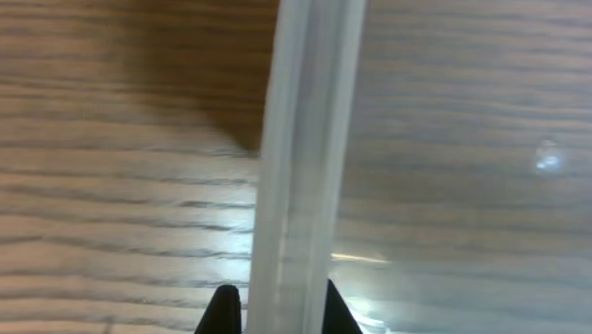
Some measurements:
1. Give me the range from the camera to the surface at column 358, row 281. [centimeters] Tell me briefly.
About 16.0 cm from the camera.
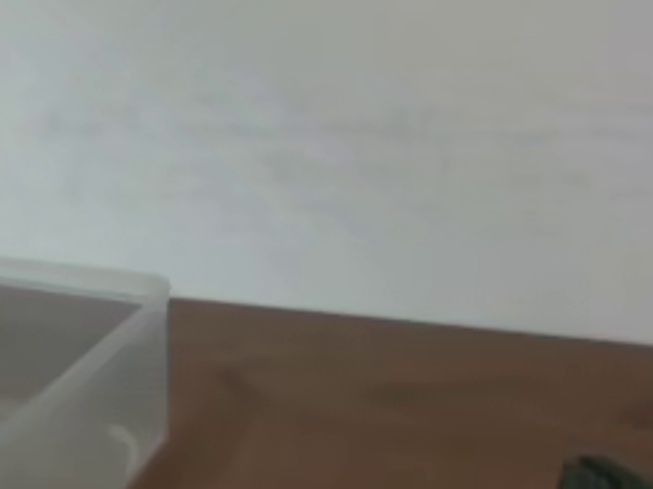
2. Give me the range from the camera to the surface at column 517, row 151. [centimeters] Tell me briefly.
About 59.7 cm from the camera.
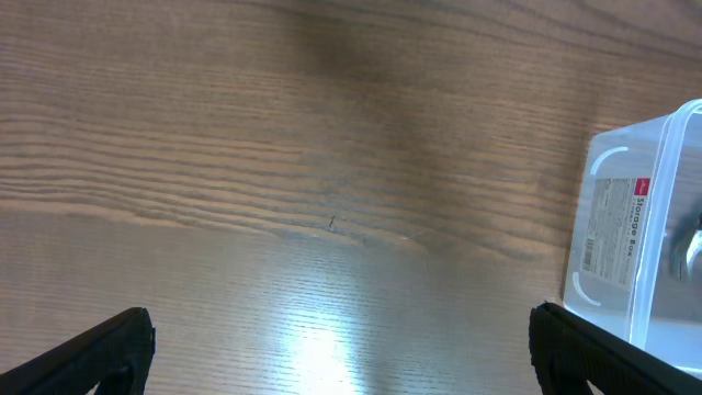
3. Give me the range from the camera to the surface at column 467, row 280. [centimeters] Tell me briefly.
About 32.4 cm from the camera.
